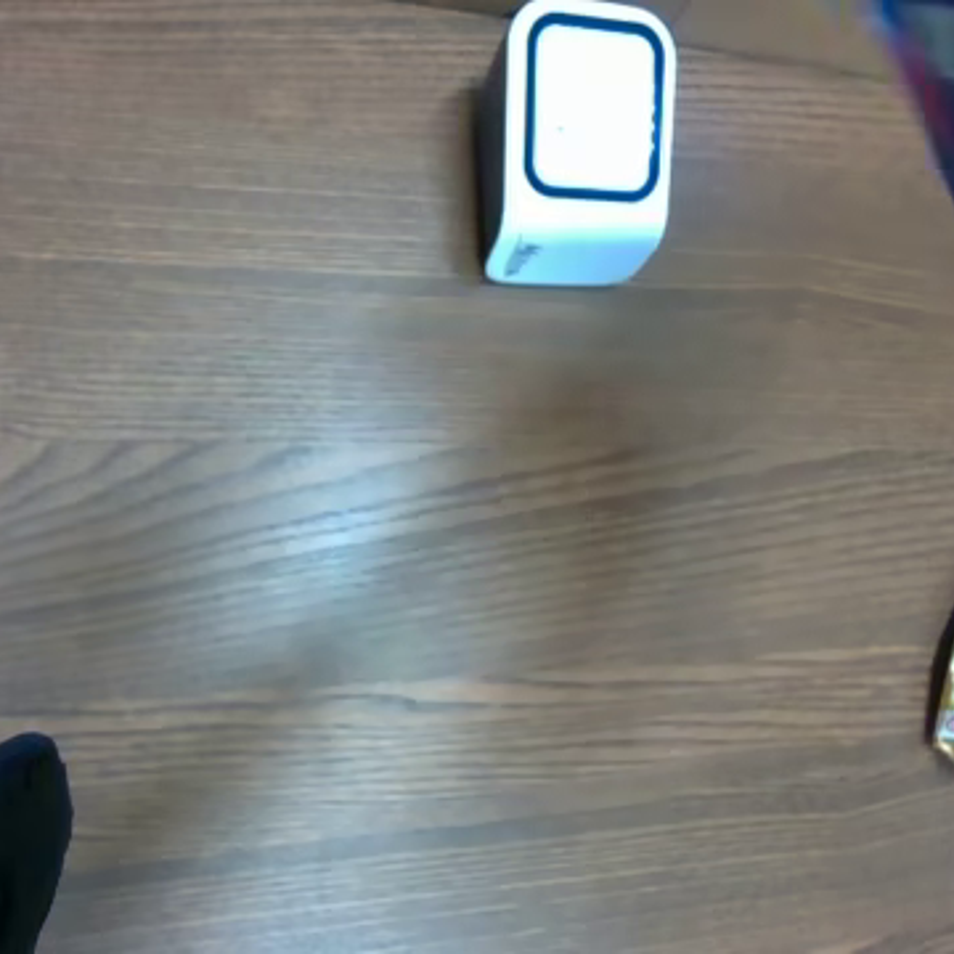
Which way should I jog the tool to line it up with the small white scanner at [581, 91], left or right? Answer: Right
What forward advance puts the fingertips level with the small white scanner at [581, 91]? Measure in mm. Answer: 389 mm
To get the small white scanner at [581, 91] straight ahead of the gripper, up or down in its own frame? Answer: Up
